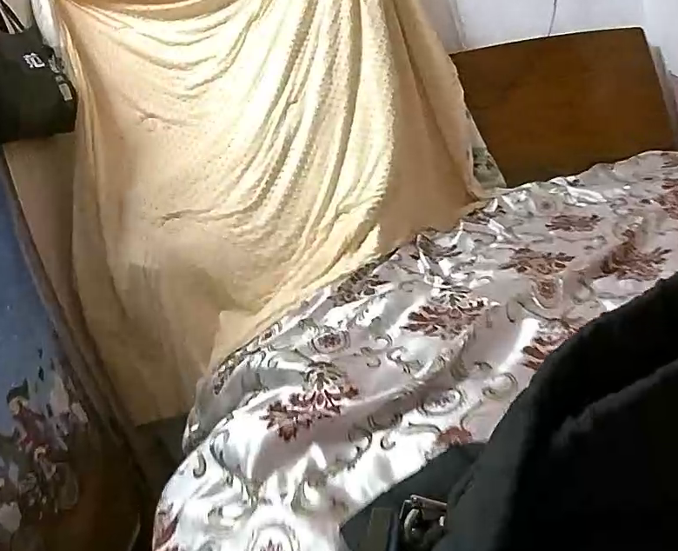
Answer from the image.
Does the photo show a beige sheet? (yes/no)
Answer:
Yes
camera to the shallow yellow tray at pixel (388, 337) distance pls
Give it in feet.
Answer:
Not in view
